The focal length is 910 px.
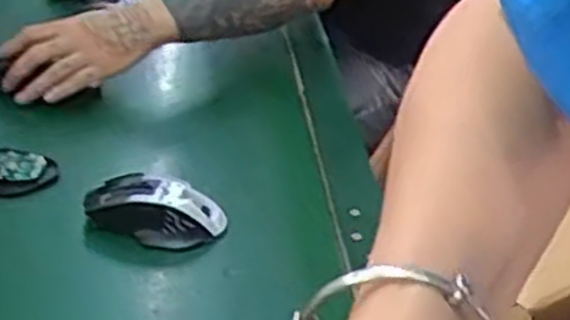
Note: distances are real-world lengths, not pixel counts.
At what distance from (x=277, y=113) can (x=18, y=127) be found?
32.7 cm

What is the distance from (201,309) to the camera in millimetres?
696

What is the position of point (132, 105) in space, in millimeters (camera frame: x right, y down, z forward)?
(-165, -58, 1000)

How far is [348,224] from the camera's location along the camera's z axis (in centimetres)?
81.6

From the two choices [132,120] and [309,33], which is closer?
[132,120]

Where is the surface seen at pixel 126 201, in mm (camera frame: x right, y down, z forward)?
(-129, 34, 755)

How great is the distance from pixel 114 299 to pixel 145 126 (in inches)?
13.29

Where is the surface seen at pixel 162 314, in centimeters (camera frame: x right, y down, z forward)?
(-9.0, 11.4, 67.5)

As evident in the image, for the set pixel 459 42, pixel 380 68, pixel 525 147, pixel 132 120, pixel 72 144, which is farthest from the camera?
pixel 380 68

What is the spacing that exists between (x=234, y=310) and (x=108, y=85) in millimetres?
360

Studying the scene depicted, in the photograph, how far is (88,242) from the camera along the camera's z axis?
767mm

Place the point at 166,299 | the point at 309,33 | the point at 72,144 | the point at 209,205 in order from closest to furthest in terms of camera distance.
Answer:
the point at 166,299 → the point at 209,205 → the point at 72,144 → the point at 309,33

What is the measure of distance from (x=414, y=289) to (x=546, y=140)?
9.7 centimetres

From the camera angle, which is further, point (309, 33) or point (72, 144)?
point (309, 33)

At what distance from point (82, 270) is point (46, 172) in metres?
0.13

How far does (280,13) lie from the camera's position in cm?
110.5

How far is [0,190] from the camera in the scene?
81.2 cm

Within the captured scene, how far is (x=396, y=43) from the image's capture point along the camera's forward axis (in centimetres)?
147.9

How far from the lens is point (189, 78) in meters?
1.05

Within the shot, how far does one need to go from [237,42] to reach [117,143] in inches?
7.67

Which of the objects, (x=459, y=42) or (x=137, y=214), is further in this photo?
(x=137, y=214)

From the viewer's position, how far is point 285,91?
3.653ft

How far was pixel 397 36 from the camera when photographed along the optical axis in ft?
4.79
